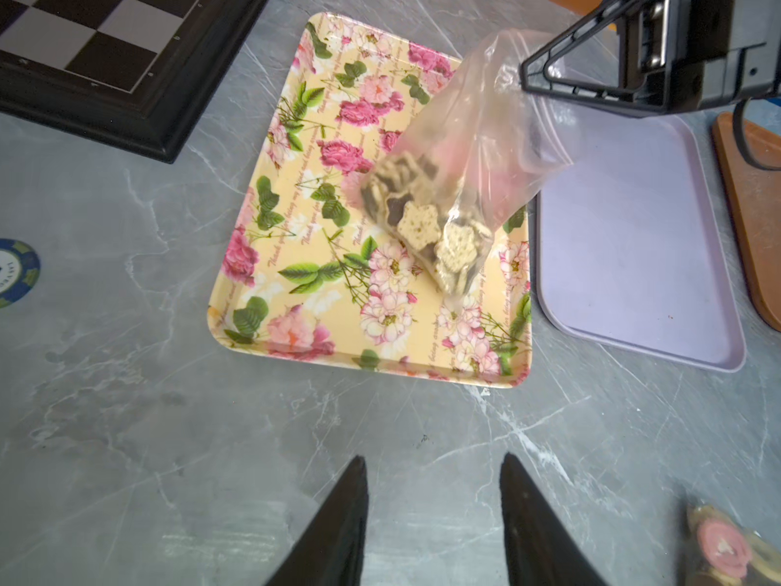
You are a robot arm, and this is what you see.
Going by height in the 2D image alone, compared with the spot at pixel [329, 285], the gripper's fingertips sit lower.
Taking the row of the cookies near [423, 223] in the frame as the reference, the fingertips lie below it.
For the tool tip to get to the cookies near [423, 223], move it 9 millimeters to the left, 23 millimeters up and 159 millimeters forward.
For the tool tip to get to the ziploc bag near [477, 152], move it 26 millimeters to the right, 65 millimeters up and 164 millimeters forward.
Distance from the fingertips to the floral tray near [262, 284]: 174 millimeters.
